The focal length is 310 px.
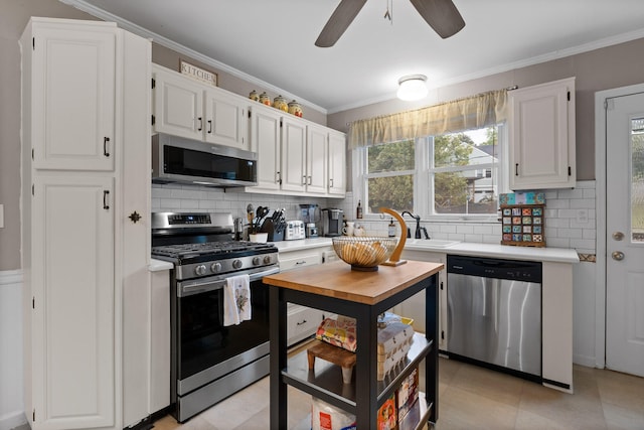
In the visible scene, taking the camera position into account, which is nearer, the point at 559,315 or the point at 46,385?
the point at 46,385

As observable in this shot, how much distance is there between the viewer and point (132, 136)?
1790 millimetres

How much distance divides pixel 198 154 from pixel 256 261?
92 cm

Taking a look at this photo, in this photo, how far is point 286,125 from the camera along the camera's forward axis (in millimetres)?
3152

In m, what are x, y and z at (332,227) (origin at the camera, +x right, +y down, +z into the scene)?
(0.13, 0.15, 3.88)

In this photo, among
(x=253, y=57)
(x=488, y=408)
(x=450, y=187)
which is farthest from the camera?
(x=450, y=187)

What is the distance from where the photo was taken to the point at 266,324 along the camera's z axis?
242 centimetres

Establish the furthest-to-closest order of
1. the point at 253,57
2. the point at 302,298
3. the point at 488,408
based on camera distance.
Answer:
the point at 253,57, the point at 488,408, the point at 302,298

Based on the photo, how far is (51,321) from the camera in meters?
1.64

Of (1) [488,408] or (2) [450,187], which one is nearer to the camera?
(1) [488,408]

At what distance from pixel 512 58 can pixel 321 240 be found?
8.03 ft

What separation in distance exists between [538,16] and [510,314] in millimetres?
2131

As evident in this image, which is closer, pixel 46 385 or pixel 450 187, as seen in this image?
pixel 46 385

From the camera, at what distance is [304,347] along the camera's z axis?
2811 mm

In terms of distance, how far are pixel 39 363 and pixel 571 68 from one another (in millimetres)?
4213

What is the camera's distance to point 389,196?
12.4 feet

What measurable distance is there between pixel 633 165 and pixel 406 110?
199cm

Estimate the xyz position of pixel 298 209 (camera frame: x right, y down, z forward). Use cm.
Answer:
(-28, -6, 376)

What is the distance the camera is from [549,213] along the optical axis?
2.73m

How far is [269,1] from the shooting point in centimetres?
204

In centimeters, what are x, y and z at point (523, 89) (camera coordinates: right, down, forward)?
(166, -104, 259)

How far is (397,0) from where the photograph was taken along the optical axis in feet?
6.59

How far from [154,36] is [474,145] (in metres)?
3.03
